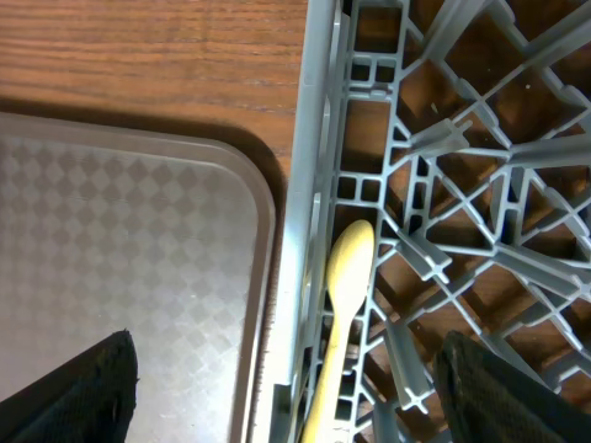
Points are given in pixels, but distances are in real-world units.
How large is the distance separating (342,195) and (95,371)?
17.4 cm

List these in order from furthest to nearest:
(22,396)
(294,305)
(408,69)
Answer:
1. (408,69)
2. (294,305)
3. (22,396)

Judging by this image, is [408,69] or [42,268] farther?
[42,268]

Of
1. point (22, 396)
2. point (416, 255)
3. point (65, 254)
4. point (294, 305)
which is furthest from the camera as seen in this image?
point (65, 254)

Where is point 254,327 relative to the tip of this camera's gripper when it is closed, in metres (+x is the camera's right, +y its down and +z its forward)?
(-0.024, 0.035, 0.166)

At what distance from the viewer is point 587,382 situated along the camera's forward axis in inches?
9.45

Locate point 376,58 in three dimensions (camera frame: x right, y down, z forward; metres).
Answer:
(0.044, -0.090, 0.221)

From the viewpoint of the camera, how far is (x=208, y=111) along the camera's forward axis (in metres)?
0.25

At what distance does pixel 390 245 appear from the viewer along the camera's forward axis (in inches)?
9.14

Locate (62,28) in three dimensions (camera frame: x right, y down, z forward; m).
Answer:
(-0.157, -0.130, 0.260)

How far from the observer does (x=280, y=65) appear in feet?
0.80

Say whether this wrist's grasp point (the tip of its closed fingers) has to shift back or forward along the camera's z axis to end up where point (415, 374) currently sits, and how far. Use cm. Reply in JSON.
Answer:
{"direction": "forward", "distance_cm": 8.1}

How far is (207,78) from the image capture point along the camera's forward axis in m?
0.25

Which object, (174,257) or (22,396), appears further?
(174,257)

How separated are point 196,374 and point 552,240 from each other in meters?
0.23

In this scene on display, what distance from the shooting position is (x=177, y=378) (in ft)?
0.89

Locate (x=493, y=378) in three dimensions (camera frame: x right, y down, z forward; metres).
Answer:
(0.038, 0.030, 0.078)

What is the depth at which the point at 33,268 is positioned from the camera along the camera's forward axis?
0.909 ft

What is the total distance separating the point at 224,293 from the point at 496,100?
20.0 cm

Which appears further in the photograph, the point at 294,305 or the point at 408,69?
the point at 408,69

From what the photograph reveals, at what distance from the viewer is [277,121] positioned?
0.813ft

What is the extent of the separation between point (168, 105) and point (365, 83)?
12.6cm

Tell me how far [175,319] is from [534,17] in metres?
0.28

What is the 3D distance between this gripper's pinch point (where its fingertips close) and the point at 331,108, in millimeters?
121

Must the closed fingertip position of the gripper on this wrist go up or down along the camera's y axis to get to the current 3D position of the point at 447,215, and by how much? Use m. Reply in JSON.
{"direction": "up", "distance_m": 0.037}

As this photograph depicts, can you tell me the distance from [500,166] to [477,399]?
0.551 ft

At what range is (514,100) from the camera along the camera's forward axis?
0.23 m
